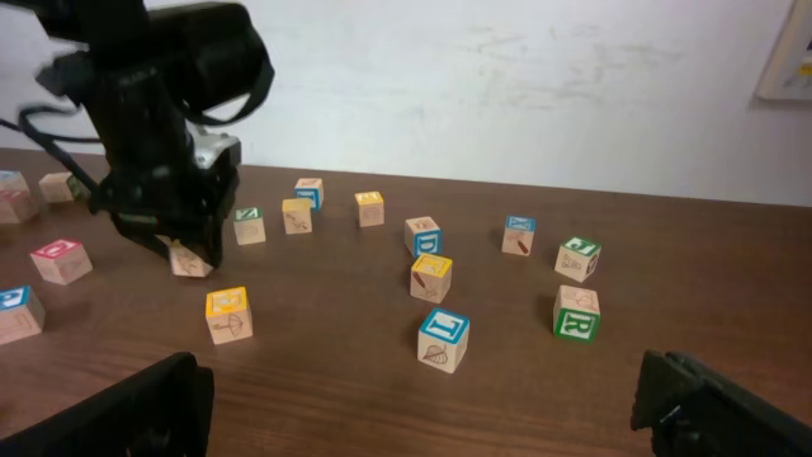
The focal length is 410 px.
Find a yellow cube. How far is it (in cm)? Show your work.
Location: (230, 323)
Endpoints: (223, 291), (233, 341)
Size in pixels = √((233 - 223)² + (341 - 291)²) = 51 px
Real size ≈ 4.1 cm
Depth = focal length × real size / size in pixels = 410 × 4.1 / 51 = 33.0 cm
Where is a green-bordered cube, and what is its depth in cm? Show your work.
Location: (576, 311)
Endpoints: (572, 338), (581, 288)
Size in pixels = √((581 - 572)² + (338 - 288)²) = 51 px
Real size ≈ 4.3 cm
Depth = focal length × real size / size in pixels = 410 × 4.3 / 51 = 34.6 cm
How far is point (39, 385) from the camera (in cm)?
29.3
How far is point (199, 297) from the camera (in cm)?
37.9
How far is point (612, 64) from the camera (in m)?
0.515
